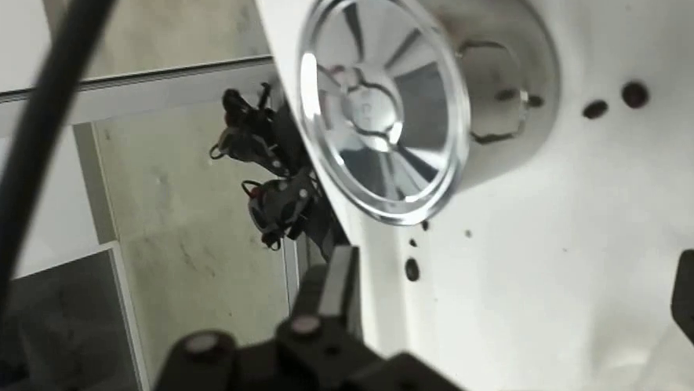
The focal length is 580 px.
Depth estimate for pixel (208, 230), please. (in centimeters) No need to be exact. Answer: approx. 236 centimeters
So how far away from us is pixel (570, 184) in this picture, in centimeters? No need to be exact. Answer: approx. 25 centimeters
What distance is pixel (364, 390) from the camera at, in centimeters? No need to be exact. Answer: approx. 9 centimeters
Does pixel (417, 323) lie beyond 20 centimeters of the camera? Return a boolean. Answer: true
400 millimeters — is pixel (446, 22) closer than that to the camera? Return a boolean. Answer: true
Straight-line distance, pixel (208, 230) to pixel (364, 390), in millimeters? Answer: approx. 2336 millimeters
